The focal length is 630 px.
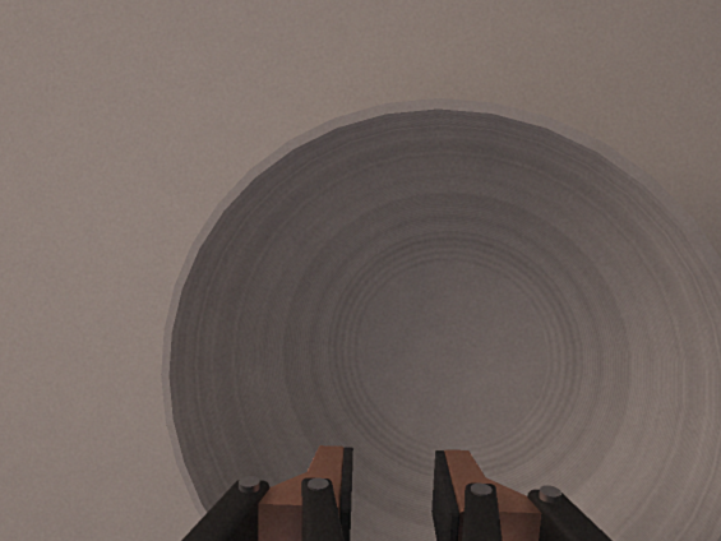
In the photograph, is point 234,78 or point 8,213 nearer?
point 234,78

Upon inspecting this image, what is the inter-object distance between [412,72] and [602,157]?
9.5 cm

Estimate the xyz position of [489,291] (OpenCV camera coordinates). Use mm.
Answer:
(49, 8, 239)

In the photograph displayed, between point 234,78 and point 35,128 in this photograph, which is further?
point 35,128

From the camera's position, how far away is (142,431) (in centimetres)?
29.1

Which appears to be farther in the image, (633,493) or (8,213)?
(8,213)

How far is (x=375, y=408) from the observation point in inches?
10.08

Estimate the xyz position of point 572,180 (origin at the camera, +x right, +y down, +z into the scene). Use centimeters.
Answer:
(6.5, -2.7, 19.4)

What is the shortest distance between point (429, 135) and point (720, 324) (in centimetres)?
9.9

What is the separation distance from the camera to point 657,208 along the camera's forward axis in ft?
0.560

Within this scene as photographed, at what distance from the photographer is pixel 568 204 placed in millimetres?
204

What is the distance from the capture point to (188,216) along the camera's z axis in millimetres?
272

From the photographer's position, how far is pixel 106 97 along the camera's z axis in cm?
27.6

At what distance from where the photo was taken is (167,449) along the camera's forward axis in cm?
28.9

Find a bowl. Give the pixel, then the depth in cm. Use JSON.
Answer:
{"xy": [467, 334], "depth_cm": 24.3}

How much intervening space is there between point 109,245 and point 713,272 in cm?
23.7

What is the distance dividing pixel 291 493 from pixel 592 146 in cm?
11.7

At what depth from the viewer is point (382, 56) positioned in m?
0.243
